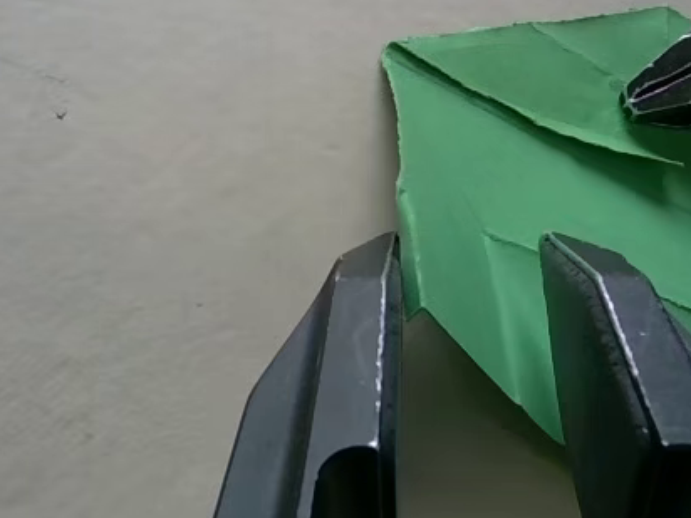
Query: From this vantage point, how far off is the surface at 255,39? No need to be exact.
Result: ~5 in
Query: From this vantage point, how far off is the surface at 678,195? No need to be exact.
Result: ~6 in
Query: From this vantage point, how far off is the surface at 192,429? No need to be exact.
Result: ~4 in
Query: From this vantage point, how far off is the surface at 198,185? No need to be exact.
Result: ~4 in
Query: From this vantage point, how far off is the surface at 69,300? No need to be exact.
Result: ~4 in
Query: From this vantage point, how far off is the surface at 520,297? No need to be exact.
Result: ~5 in
